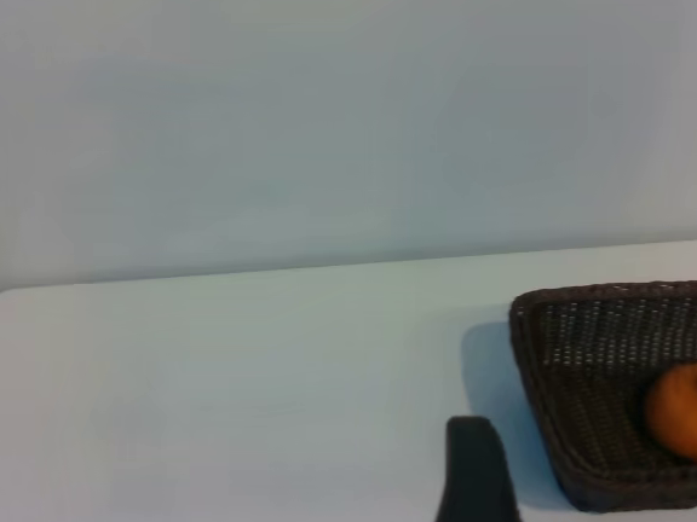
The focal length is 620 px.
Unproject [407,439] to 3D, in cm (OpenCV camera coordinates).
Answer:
(5.4, 16.3, 57.7)

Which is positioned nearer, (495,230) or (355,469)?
(355,469)

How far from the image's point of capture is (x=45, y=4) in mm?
585

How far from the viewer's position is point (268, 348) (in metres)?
0.669

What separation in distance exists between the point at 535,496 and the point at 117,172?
0.538 meters

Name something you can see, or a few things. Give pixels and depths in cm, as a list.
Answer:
- basket (611, 297): 62.5 cm
- orange (691, 412): 55.0 cm

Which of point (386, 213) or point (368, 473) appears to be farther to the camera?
point (386, 213)

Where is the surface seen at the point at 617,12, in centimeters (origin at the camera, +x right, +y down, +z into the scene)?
(27.9, -25.8, 64.7)

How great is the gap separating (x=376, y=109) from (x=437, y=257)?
0.767 ft

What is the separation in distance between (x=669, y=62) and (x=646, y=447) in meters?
0.414

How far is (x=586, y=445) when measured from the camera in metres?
0.575

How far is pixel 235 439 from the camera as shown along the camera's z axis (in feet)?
1.892

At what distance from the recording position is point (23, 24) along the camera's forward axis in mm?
594

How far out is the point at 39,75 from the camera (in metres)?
0.625

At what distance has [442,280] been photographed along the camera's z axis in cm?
75.6

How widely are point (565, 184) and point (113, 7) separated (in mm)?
550

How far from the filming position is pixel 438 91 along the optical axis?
68.1cm
